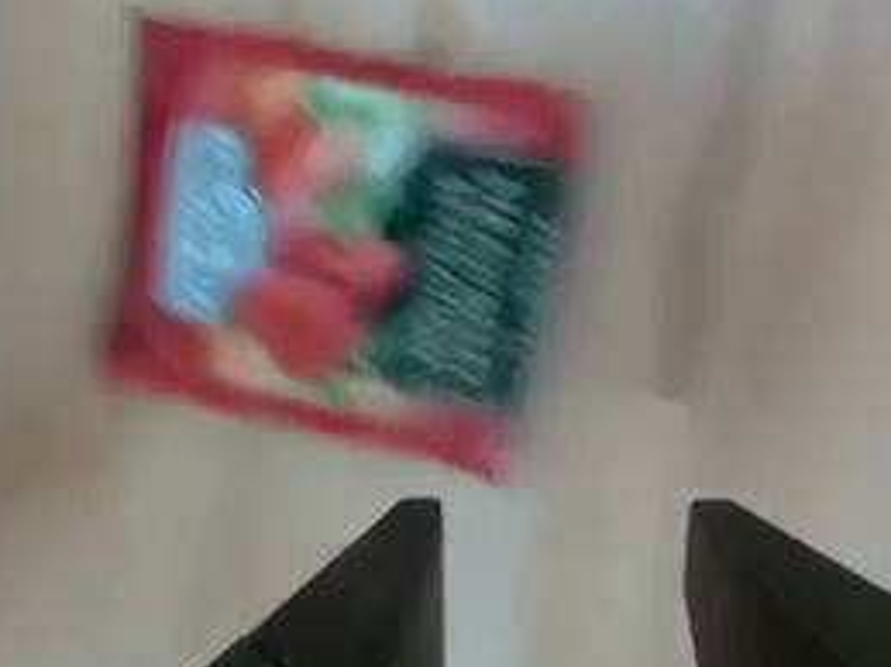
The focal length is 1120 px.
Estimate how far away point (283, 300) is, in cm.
18.9
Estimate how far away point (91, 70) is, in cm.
19.0
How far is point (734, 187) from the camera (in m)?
0.18
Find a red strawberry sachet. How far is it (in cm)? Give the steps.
Position in the image: (352, 180)
Endpoints: (134, 211), (550, 286)
Span in the image = √((550 − 134)² + (286 − 211)²) = 423 px
Physical span ≈ 7.2 cm
Distance = focal length × physical span ÷ span in the image = 1120 × 7.2 ÷ 423 = 19.1 cm
